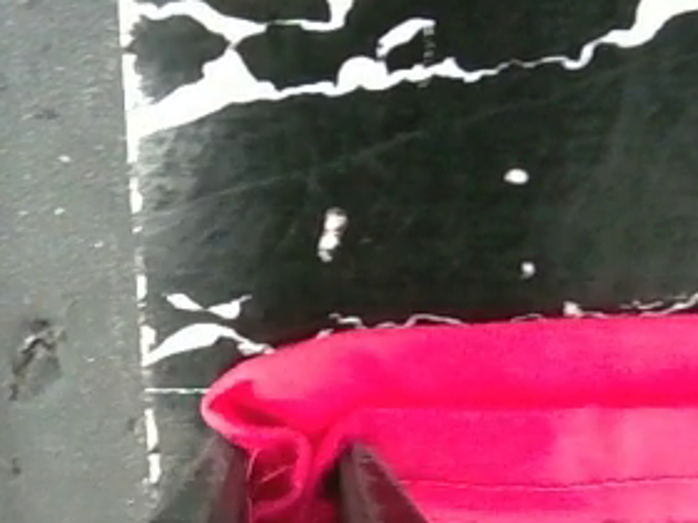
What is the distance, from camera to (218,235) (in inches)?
5.33

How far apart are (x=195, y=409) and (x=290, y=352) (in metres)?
0.02

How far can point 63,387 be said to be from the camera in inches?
5.63

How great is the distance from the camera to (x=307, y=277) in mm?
138

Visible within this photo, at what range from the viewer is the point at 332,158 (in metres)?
0.13

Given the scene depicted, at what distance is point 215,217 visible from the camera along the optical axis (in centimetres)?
13.5

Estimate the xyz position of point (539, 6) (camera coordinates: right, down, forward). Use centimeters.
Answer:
(2.4, -3.2, 12.7)

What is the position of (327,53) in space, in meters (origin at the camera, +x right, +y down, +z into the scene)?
(-0.003, -0.026, 0.127)

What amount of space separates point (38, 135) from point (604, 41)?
0.07 m

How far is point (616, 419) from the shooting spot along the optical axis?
0.14m

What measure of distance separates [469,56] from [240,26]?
3.0 cm

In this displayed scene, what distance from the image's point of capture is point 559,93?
13.1 cm

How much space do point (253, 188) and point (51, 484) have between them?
0.06m

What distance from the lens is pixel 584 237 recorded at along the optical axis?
13.8cm

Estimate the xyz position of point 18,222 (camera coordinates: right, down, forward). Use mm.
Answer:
(-46, -5, 134)

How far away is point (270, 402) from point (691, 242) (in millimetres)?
63

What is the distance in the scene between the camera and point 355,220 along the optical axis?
135mm

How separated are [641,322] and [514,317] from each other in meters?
0.02
